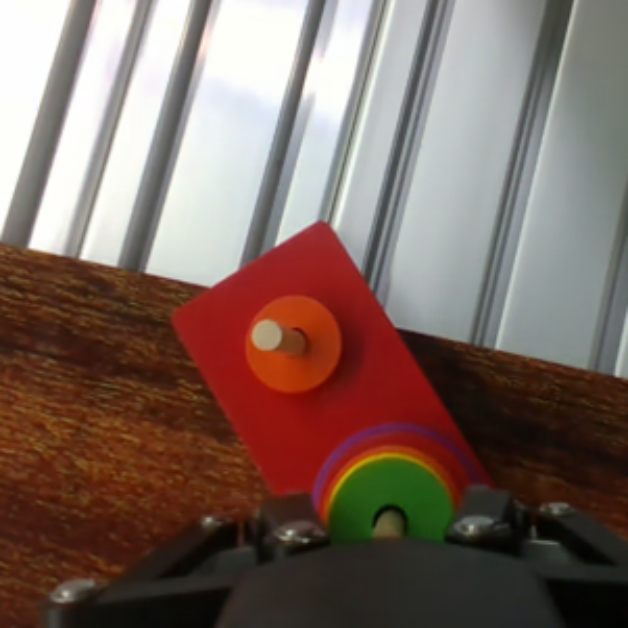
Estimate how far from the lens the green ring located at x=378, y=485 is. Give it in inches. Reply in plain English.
Looks like 10.0 inches.

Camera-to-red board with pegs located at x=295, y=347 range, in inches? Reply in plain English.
I'd estimate 10.7 inches.

